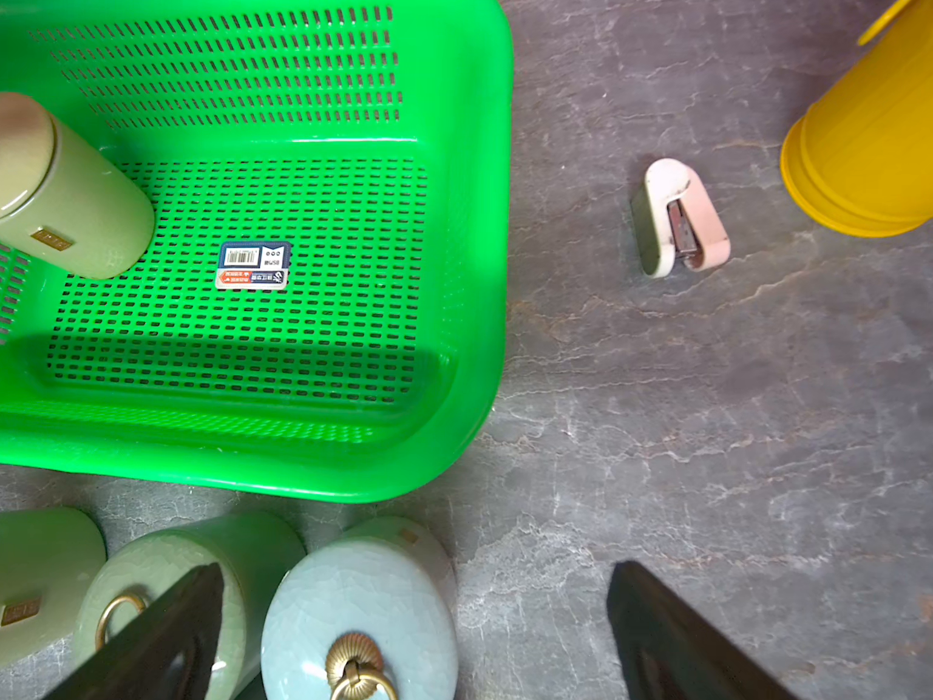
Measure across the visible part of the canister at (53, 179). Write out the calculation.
Physical span ≈ 7.8 cm
Endpoints: (3, 243), (85, 140)
Span in pixels = √((85 − 3)² + (243 − 140)²) = 132 px
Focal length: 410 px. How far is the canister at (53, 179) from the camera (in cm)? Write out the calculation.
Distance from the camera = focal length × physical span / span in pixels = 410 × 7.8 / 132 = 24.2 cm
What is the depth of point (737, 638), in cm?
21.9
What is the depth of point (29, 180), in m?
0.233
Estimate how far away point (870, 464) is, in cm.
22.8
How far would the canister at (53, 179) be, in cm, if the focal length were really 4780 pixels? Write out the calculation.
Distance from the camera = focal length × physical span / span in pixels = 4780 × 7.8 / 132 = 282.5 cm
